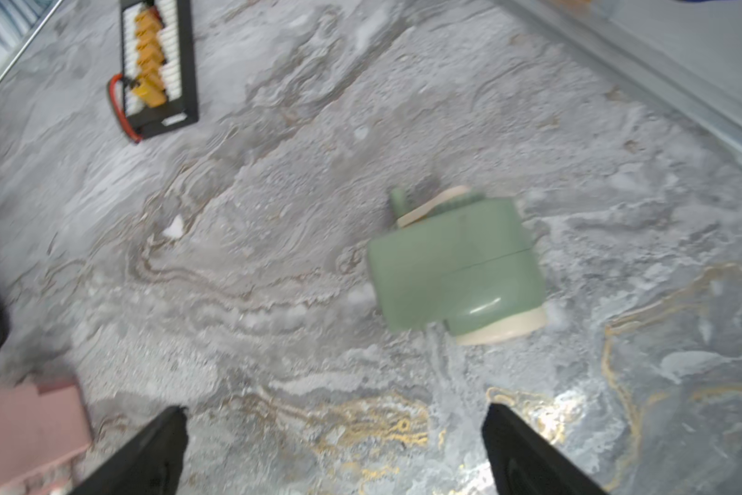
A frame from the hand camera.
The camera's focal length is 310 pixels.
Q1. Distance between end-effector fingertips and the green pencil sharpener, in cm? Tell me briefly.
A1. Around 9.3 cm, I'd say.

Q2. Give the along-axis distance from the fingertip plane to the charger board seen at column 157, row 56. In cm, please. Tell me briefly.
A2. About 26.1 cm, forward only.

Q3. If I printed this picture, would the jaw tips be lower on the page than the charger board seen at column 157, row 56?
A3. Yes.

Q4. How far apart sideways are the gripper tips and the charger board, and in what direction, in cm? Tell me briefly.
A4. Should be 16.7 cm to the left.

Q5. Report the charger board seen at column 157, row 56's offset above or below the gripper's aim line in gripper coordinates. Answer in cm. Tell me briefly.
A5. Shift 10.6 cm up.

